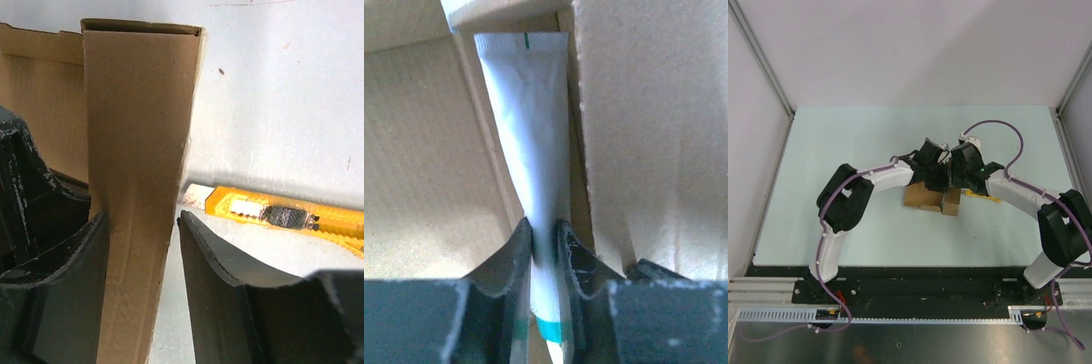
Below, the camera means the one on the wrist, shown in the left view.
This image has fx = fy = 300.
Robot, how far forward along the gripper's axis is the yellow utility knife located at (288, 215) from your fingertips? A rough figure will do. Approx. 1 in.
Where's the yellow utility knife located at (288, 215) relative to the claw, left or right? Right.
